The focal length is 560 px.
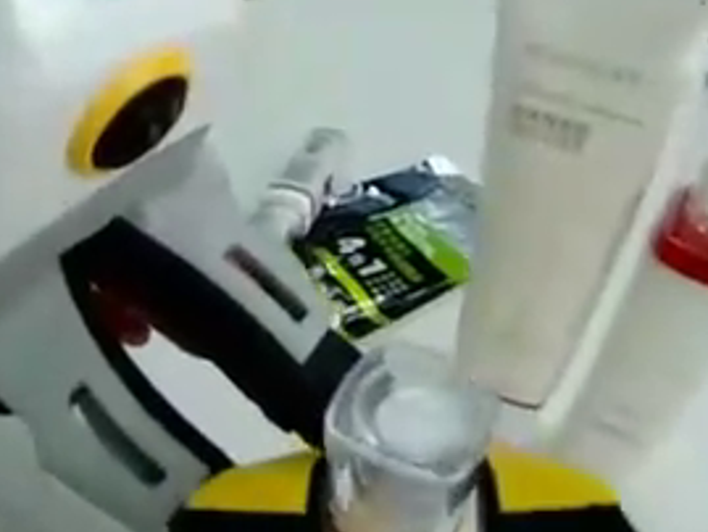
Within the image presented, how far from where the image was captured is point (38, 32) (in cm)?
6.3

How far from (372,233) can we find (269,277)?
0.185m

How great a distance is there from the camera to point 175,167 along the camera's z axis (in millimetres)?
132

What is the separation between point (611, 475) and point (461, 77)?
17.92 inches

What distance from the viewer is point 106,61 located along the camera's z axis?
7.2cm

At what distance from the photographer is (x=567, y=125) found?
0.449 feet

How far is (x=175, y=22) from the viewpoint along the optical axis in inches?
3.12

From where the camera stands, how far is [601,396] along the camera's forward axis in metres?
0.165

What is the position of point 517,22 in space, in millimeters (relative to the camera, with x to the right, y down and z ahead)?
(43, -64, 132)

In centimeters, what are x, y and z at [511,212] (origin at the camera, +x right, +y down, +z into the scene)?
(4.7, -1.6, 16.0)

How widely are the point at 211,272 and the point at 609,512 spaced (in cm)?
10.6

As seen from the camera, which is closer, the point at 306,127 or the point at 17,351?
the point at 17,351

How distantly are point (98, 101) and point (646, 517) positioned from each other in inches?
9.21

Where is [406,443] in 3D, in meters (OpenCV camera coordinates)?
(0.010, 0.035, 0.104)

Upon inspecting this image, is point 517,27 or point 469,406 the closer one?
point 469,406

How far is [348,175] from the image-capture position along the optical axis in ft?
1.267

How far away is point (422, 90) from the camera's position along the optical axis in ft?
1.670

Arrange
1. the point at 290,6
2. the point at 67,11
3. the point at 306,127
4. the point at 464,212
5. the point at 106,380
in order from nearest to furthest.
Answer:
the point at 67,11 < the point at 106,380 < the point at 464,212 < the point at 306,127 < the point at 290,6

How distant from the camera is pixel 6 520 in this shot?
17.8 centimetres

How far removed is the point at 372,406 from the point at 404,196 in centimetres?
26.4

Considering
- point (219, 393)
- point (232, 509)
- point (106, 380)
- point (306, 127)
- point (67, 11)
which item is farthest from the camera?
point (306, 127)

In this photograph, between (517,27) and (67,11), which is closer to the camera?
(67,11)

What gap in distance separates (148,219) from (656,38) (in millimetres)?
136
